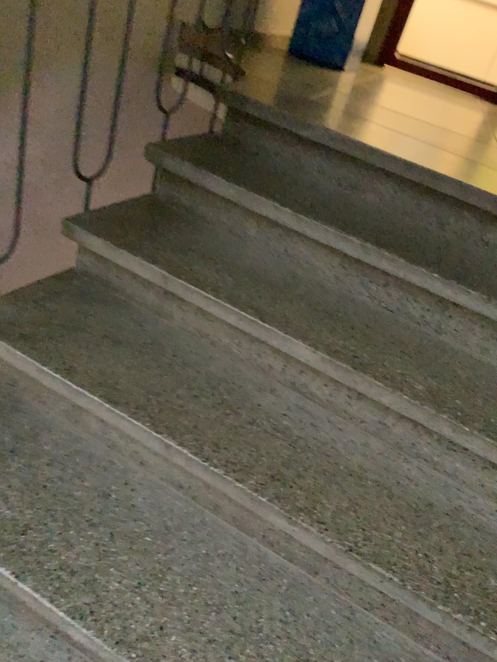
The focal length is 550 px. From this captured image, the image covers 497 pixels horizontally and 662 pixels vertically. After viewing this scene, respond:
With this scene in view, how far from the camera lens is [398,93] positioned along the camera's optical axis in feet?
9.81

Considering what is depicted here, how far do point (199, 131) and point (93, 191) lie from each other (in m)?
0.51

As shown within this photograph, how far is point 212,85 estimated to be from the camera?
1.81 m

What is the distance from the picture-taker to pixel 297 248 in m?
1.52

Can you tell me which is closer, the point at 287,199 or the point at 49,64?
the point at 287,199

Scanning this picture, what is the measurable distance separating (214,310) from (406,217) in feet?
2.22

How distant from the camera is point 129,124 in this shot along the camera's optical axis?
2.29m

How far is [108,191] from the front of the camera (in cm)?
236

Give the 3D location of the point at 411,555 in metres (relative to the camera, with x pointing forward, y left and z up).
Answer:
(1.02, -0.30, -0.43)

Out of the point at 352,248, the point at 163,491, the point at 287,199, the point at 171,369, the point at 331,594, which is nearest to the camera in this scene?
the point at 331,594

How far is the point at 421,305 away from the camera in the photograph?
56.7 inches

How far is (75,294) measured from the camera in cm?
146

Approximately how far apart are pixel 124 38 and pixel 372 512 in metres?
1.82

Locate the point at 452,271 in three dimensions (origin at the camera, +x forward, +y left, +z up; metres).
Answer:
(1.42, -0.53, 0.14)

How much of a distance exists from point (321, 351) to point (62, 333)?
1.97 feet

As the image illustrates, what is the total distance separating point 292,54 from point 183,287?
8.18ft

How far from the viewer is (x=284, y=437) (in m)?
1.19

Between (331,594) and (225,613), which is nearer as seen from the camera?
(225,613)

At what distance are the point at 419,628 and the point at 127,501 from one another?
0.62 meters

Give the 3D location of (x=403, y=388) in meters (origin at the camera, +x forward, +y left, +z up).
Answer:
(1.18, -0.33, -0.14)

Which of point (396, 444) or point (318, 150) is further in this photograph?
point (318, 150)

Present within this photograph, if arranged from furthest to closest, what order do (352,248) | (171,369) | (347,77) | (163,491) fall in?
(347,77) → (352,248) → (171,369) → (163,491)

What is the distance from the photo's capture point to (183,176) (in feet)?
5.16
